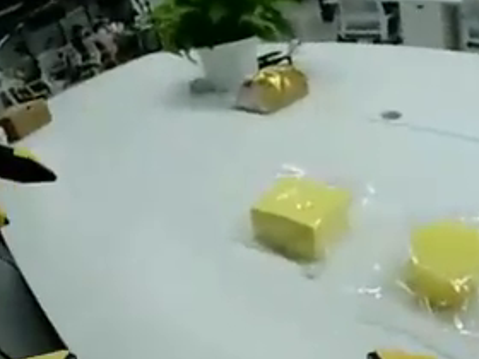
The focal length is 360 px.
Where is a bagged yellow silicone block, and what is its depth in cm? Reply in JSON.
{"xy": [300, 217], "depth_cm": 34.8}
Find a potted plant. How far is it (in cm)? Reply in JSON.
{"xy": [216, 17], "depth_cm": 72.5}
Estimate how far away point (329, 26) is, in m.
4.133
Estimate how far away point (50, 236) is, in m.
0.513
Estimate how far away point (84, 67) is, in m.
4.982
